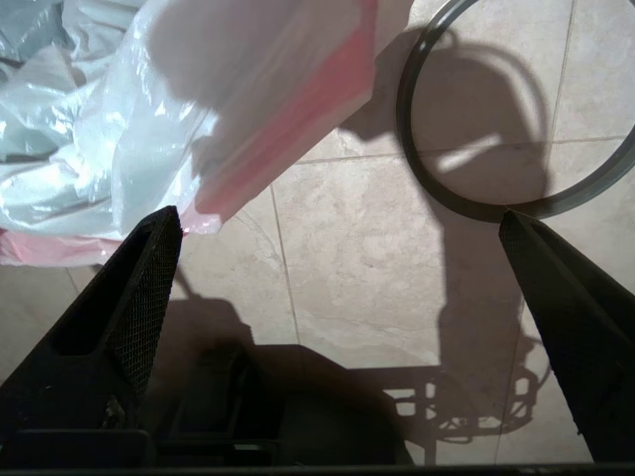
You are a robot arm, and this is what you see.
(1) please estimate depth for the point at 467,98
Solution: Close to 419 mm.
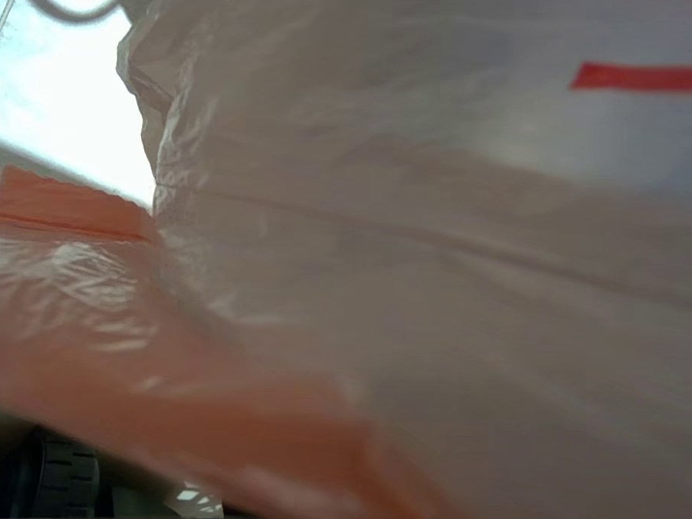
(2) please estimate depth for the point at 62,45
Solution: Close to 280 mm.
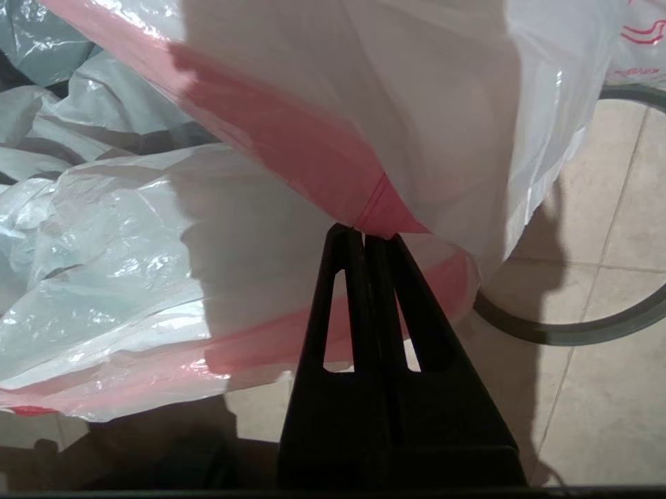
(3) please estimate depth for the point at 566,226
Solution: Close to 416 mm.
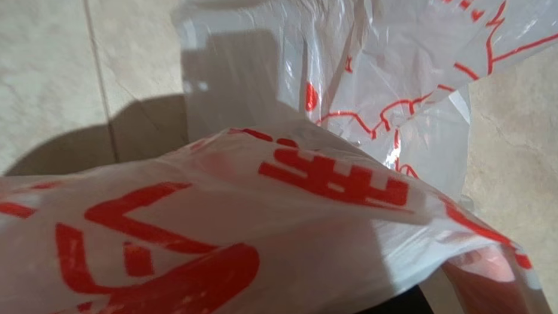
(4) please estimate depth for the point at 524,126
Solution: Close to 385 mm.
